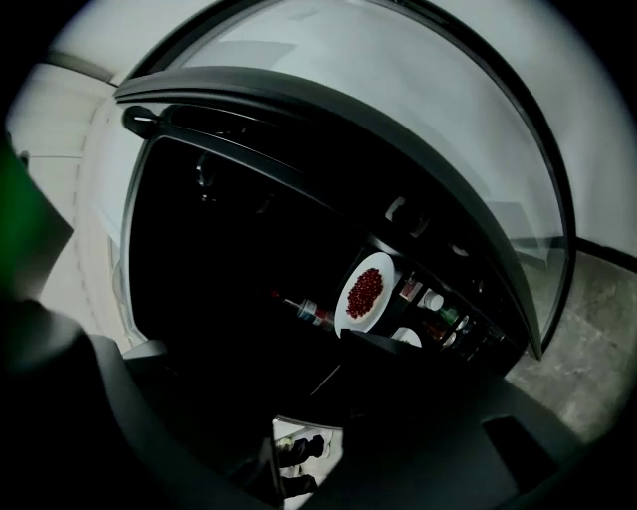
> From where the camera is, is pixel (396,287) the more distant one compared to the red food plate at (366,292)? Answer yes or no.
No
